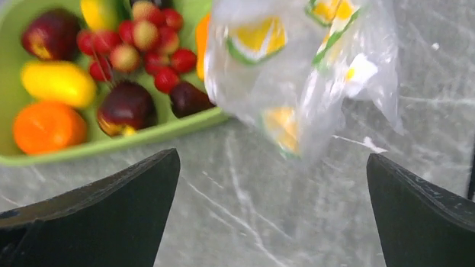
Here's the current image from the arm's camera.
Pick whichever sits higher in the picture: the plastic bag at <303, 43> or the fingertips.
the plastic bag at <303, 43>
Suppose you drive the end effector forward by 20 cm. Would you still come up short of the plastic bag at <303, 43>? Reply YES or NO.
NO
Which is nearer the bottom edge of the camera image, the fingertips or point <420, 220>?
point <420, 220>
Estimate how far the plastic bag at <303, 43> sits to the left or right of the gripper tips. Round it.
right by 0.02 m
